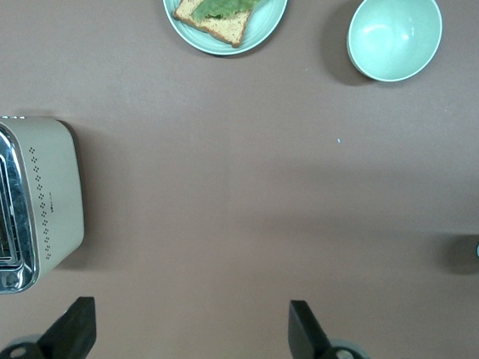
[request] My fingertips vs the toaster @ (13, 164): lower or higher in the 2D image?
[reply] Lower
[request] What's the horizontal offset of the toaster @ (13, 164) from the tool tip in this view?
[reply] 25.5 centimetres left
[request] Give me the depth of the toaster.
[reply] Approximately 43.2 centimetres
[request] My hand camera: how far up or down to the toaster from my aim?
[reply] 7.8 centimetres up
